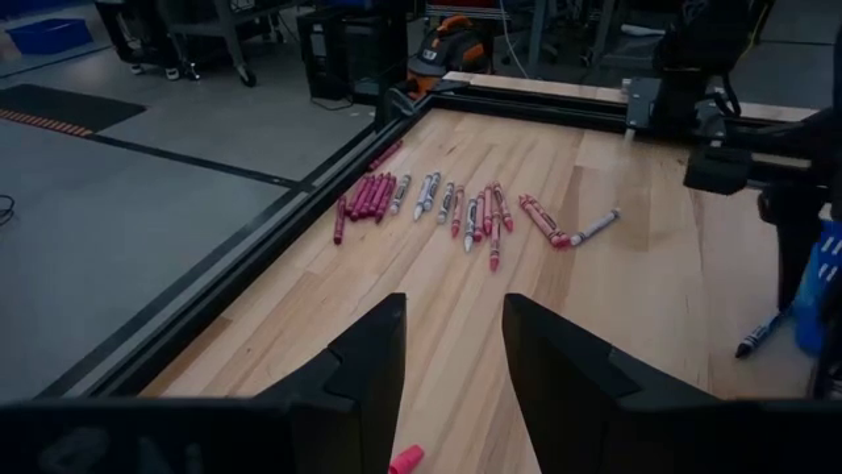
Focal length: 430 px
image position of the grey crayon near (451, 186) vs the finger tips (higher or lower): higher
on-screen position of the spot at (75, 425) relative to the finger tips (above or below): below
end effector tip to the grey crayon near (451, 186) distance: 0.41 meters
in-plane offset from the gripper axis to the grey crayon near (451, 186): right by 0.02 meters / down by 0.06 meters
